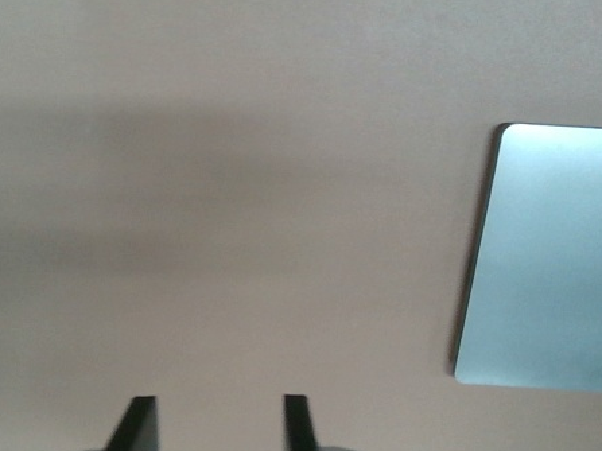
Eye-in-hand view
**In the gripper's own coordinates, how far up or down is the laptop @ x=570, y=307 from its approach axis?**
2.2cm down.

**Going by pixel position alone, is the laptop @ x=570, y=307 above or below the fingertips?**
Above.

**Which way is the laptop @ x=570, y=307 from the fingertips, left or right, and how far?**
25.6cm right.

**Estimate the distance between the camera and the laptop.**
About 40.2cm.

